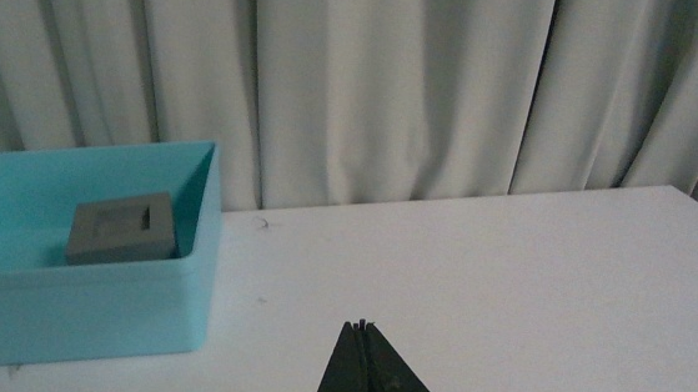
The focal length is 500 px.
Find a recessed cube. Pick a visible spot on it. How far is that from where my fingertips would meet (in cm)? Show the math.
Where the fingertips would meet: pixel (338, 333), depth ≈ 10.0 cm
Recessed cube: pixel (130, 229), depth ≈ 44.8 cm
Ahead = object depth - fingertip depth = 44.8 - 10.0 = 34.8 cm
Right of the fingertips ≈ -16.0 cm
Down from the fingertips ≈ -1.6 cm
Straight-line distance = √(ahead² + right² + down²) = √(34.8² + (-16.0)² + (-1.6)²) = 38.3 cm
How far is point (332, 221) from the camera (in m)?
0.596
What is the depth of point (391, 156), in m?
0.600
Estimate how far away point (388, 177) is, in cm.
61.7
